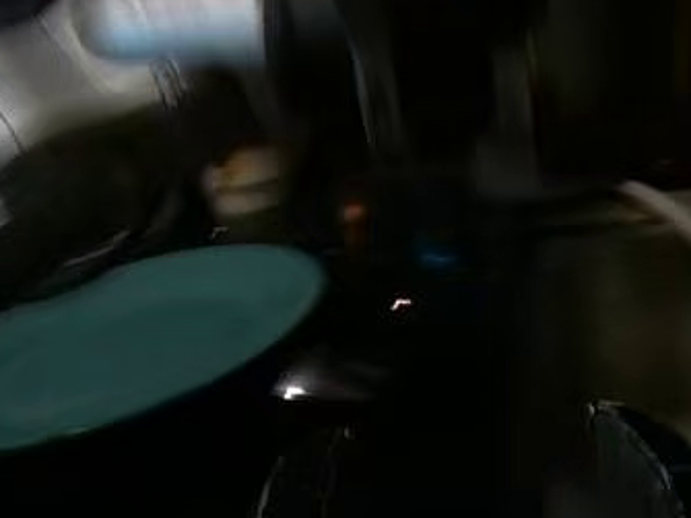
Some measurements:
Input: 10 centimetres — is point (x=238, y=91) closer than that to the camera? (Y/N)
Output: N
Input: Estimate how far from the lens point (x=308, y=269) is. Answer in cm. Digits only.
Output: 43.4
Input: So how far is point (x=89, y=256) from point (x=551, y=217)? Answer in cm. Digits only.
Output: 37.1
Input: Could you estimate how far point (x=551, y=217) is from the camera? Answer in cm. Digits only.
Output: 54.9
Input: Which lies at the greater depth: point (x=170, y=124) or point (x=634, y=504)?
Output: point (x=170, y=124)
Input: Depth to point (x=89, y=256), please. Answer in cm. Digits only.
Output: 24.3
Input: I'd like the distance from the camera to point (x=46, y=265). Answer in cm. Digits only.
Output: 23.8
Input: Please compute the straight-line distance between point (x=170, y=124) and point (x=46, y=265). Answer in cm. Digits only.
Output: 5.4
